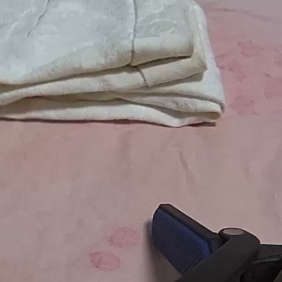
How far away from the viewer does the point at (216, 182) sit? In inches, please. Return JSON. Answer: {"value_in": 6.9}
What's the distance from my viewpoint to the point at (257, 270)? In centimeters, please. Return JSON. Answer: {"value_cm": 9.5}
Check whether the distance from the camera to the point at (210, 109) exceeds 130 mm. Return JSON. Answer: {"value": true}
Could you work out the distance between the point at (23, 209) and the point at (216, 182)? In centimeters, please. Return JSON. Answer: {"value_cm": 8.8}
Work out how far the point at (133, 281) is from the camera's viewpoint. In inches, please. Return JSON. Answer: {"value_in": 5.4}
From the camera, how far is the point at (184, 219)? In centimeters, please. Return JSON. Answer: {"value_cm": 11.8}
